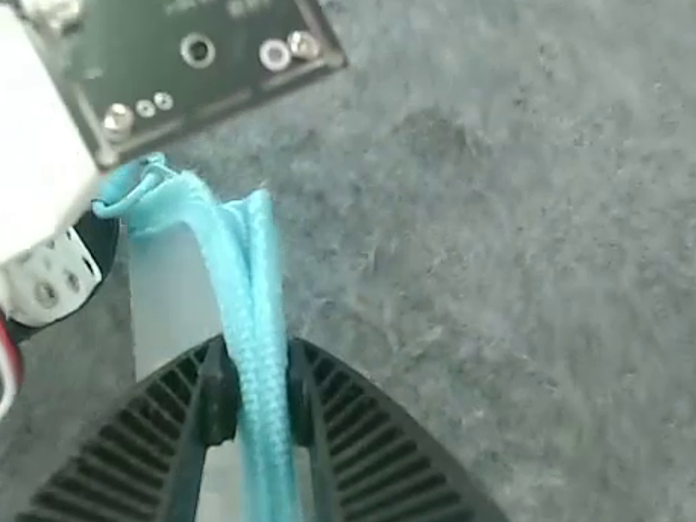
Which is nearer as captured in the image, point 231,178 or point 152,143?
point 152,143

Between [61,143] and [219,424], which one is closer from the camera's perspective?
[61,143]

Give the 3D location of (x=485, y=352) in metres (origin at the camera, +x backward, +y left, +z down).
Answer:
(-0.252, -0.050, 0.033)

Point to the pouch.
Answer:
(244, 257)

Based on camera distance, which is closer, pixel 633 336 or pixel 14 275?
pixel 14 275

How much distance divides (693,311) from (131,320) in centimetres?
20.8

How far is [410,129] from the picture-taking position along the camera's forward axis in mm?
254

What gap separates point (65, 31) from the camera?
90 mm

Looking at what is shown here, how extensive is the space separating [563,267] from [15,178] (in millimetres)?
203

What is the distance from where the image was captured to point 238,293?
0.448 ft

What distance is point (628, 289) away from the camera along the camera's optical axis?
0.26 m

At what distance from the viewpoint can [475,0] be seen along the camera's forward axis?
10.34 inches

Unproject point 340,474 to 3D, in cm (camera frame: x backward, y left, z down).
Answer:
(-9.7, 0.1, 3.0)

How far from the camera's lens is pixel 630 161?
26.8 cm

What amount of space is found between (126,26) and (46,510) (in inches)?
2.50

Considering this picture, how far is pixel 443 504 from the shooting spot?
0.09 meters

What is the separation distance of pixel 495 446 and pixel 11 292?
0.18 m

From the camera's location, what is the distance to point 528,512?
0.820 feet
